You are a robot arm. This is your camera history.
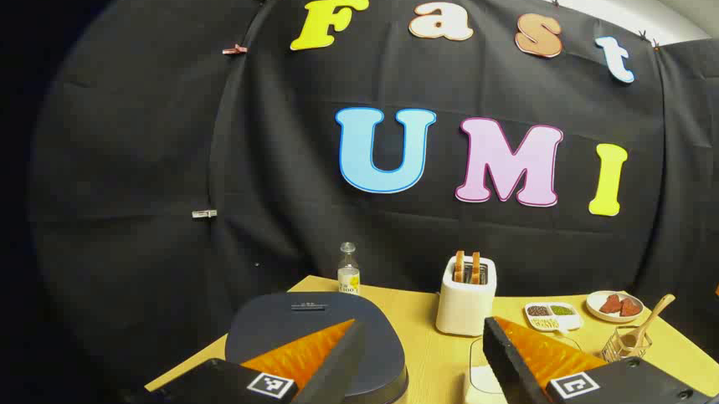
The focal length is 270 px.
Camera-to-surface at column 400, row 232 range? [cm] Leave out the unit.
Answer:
83.4
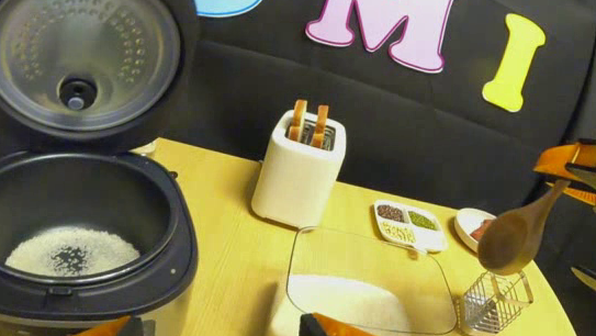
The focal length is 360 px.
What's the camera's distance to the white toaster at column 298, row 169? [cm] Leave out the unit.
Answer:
55.0
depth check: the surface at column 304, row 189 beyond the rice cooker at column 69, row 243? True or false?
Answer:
True
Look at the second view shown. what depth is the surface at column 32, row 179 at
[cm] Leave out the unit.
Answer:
29.6
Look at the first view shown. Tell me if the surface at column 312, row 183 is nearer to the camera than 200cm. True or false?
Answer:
True
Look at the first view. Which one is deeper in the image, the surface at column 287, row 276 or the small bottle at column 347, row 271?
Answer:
surface at column 287, row 276
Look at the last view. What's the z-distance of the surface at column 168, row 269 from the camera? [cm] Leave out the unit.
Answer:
24.9
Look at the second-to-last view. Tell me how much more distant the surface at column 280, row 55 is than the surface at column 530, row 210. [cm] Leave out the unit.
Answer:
16.1
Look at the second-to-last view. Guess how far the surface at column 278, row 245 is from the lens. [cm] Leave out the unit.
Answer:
92.2
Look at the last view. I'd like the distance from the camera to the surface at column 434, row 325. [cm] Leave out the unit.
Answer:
45.6
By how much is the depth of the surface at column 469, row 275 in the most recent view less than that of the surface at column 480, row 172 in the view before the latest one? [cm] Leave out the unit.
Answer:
15.2
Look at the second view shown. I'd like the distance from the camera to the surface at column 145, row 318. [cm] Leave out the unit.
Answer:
21.2
